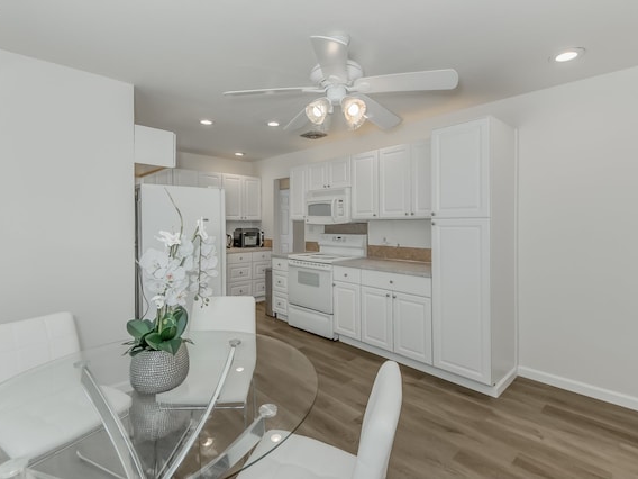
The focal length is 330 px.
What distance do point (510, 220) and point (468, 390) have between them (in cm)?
149

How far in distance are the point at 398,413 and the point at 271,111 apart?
303 cm

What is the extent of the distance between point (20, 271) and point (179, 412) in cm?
176

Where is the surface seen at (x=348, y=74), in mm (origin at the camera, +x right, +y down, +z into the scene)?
(175, -985, 1975)

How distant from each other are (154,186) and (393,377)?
8.38 ft

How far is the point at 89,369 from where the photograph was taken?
1.62m

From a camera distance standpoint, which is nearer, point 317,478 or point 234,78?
point 317,478

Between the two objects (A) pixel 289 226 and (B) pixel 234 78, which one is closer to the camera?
(B) pixel 234 78

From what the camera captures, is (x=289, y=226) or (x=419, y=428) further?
(x=289, y=226)

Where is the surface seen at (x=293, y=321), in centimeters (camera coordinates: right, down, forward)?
(-34, 108, 433)

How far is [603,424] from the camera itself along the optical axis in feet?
7.67

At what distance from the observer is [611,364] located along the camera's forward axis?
2.63m

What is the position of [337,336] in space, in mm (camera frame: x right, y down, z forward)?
(211, 1145, 3882)

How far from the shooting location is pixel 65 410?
1.41 metres

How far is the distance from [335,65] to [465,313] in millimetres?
2142

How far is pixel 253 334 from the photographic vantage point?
2230mm

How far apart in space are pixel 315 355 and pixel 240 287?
231 centimetres

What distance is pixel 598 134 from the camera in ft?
8.68

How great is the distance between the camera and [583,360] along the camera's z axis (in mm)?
2748

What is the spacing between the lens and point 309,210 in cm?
458

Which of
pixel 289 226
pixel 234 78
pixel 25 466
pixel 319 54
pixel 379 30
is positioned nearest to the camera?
pixel 25 466

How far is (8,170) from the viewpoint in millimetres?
2115

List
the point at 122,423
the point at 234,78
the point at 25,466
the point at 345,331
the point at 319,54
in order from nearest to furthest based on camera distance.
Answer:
the point at 25,466
the point at 122,423
the point at 319,54
the point at 234,78
the point at 345,331
